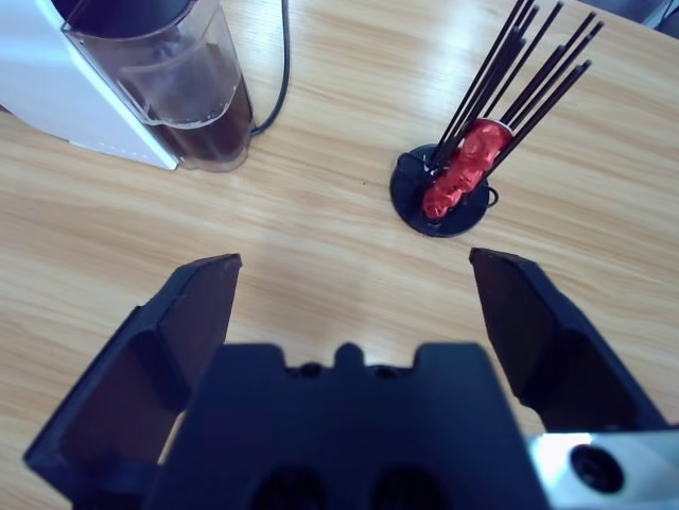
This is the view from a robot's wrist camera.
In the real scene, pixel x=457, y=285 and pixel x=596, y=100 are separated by 12.5 inches, point to point.
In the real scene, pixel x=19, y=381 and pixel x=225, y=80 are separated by 13.2 inches, point to point.
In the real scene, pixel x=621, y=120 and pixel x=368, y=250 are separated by 14.7 inches, point to point.
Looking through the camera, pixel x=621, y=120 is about 15.6 inches away.
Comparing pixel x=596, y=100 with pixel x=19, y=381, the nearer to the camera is pixel x=19, y=381.
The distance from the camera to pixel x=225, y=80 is 10.0 inches.
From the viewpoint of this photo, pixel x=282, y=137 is 14.1 inches away.
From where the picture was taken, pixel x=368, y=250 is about 13.3 inches away.
